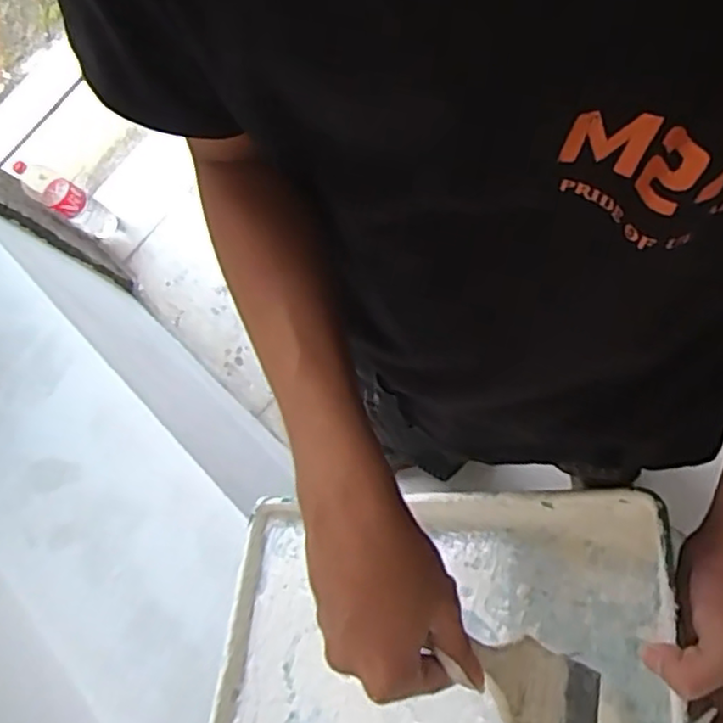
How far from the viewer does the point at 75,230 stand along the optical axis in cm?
166.1

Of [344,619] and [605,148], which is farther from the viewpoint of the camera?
[344,619]

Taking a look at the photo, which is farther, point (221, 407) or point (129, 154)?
point (129, 154)

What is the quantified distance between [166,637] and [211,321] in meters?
0.895

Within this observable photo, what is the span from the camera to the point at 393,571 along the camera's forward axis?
13.12 inches

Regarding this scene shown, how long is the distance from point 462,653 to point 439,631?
0.027 m

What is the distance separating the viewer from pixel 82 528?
0.891m

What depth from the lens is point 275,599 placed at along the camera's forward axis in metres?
0.605

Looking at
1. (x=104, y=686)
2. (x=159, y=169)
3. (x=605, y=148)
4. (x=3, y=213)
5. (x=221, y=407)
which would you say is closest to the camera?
(x=605, y=148)

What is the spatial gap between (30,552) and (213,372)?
0.729m

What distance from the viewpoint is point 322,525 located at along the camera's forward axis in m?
0.335

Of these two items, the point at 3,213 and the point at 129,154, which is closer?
the point at 3,213

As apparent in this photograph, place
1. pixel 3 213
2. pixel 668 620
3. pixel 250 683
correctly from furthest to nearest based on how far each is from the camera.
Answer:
1. pixel 3 213
2. pixel 250 683
3. pixel 668 620

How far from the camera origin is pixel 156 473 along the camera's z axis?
0.915 m

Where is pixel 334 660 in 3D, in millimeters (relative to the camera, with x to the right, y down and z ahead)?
(-15, 144, 359)

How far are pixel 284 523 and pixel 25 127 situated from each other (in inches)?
81.05

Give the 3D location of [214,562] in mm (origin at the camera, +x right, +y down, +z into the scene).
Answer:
(-183, 236, 861)

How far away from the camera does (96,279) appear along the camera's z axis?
1506 millimetres

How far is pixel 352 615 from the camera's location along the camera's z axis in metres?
0.337

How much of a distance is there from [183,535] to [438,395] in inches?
22.37

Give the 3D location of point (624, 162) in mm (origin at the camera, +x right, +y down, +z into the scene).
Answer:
(89, -69, 222)

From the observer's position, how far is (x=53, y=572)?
86.2 centimetres

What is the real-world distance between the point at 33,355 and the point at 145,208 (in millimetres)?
830
